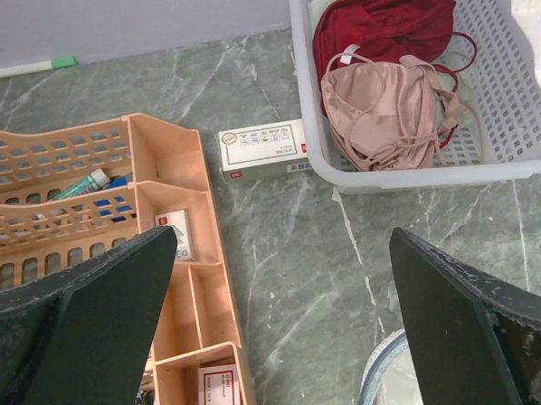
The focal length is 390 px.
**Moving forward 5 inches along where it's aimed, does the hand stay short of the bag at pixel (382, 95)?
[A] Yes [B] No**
A

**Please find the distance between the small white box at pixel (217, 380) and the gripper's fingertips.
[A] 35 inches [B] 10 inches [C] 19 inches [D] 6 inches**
B

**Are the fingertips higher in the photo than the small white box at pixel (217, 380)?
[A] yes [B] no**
A

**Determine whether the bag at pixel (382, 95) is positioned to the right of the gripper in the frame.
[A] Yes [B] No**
A

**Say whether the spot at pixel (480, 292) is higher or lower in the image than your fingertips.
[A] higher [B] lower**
B

